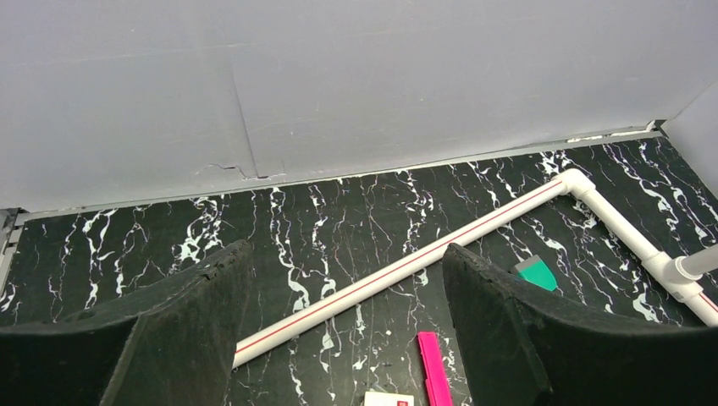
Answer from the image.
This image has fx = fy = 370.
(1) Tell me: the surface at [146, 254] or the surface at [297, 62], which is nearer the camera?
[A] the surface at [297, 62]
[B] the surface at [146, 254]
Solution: A
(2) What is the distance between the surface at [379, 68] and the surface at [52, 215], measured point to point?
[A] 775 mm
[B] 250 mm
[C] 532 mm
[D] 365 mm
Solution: C
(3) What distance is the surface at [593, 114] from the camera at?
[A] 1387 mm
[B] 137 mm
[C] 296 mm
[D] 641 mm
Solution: D
